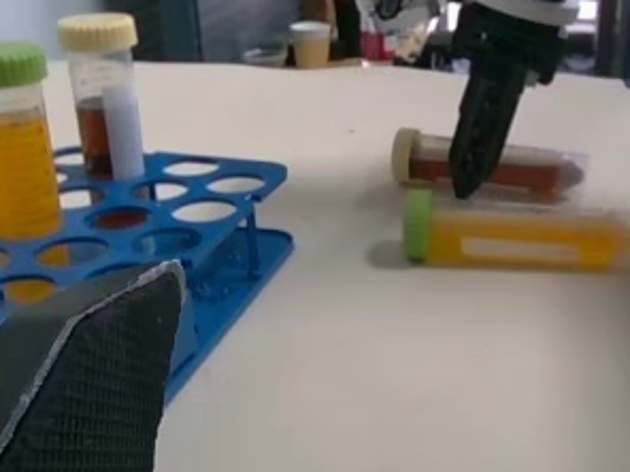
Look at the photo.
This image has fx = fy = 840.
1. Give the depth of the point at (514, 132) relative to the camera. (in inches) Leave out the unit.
24.1
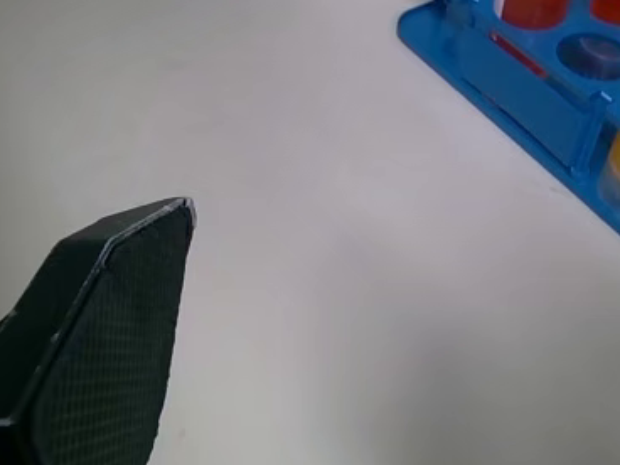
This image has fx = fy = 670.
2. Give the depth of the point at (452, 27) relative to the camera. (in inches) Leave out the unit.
12.0
